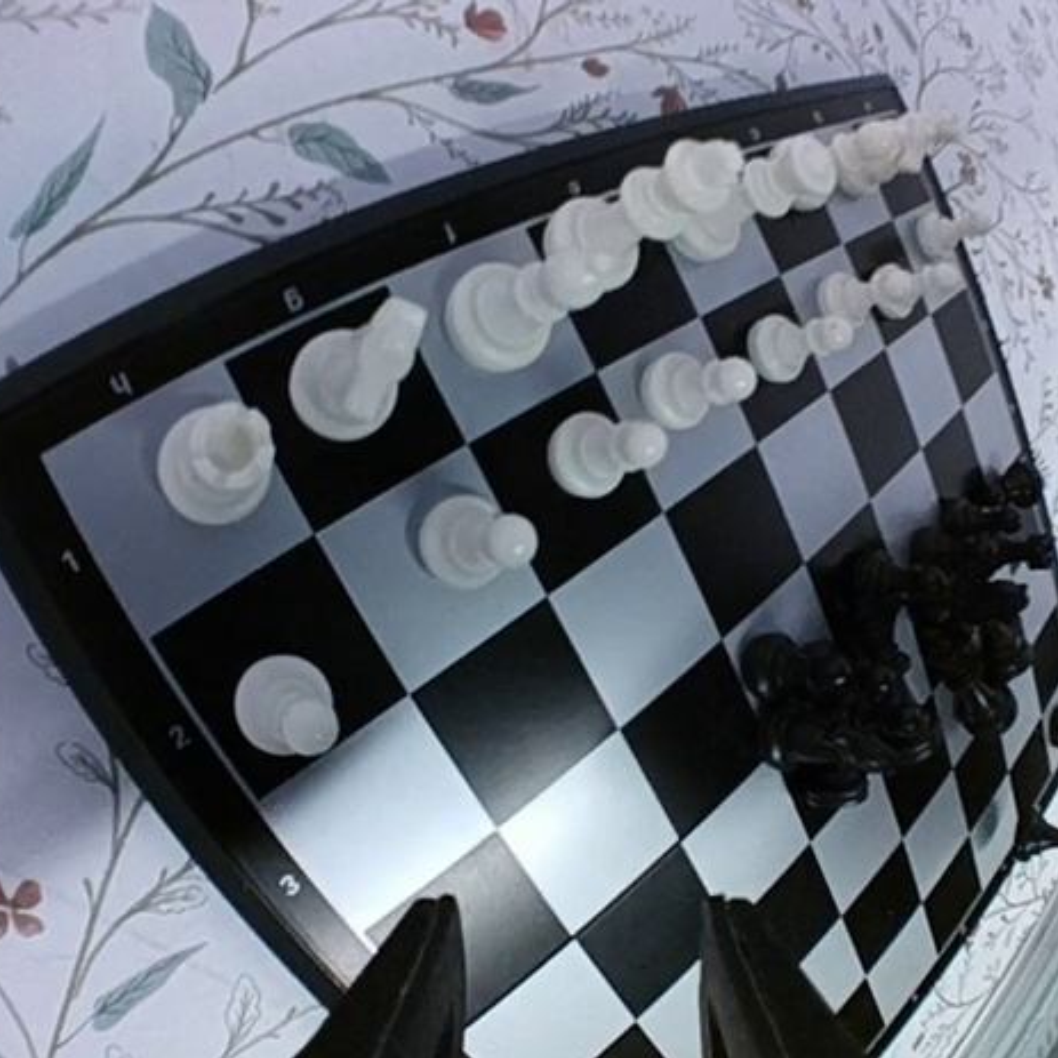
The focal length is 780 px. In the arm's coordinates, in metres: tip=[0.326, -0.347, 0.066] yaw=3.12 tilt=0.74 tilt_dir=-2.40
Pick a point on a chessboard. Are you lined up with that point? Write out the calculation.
Chessboard: pixel (544, 759)
Where the gripper would land if lowered straight down: (448, 836)
Gap right in the picture ≈ 0.020 m
Gap up in the picture ≈ 0.012 m
Picture right, in the arm's axes = (cos(yaw), sin(yaw)) = (cos(3.12), sin(3.12)) = (-1.000, 0.022)
Picture up, in the arm's axes = (-sin(yaw), cos(yaw)) = (-0.022, -1.000)
Move = gap right × picture right + gap up × picture up = 0.020 × (-1.000, 0.022) + 0.012 × (-0.022, -1.000) = (-0.020, -0.012) m
New position = tip + move = (0.326, -0.347) + (-0.020, -0.012) = (0.306, -0.359) m
Distance to move = √((-0.020)² + (-0.012)²) = 0.023 m
Lined up (within 0.02 m)? 0.023 ≥ 0.02, so no
